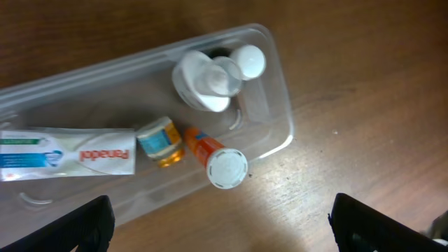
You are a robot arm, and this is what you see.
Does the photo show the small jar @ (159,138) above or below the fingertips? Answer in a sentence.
In the photo, the small jar @ (159,138) is above the fingertips.
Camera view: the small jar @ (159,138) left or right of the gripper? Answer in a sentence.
Aligning the TCP with the small jar @ (159,138) requires a shift to the left.
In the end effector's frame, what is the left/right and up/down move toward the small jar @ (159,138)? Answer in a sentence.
To center the small jar @ (159,138) on the tool axis, the gripper moves 7.4 cm to the left and 5.4 cm down.
